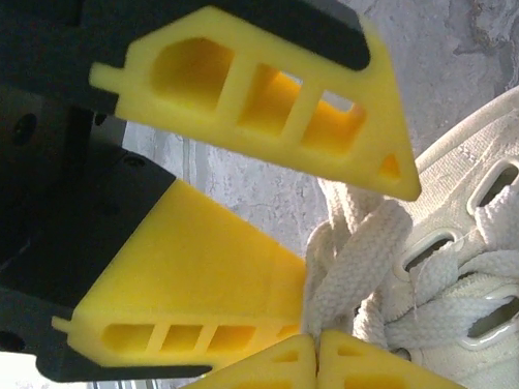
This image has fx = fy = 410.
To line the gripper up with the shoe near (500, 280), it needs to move 5.0 cm right.
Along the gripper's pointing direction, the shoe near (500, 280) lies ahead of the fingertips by 2.0 cm.
